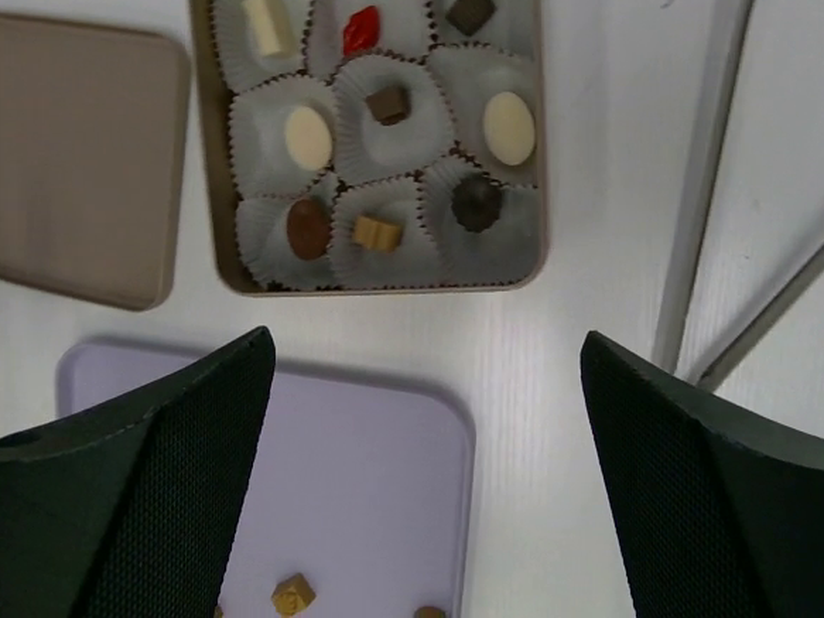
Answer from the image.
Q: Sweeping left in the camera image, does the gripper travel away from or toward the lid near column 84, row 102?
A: toward
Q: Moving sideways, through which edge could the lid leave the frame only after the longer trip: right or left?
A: right
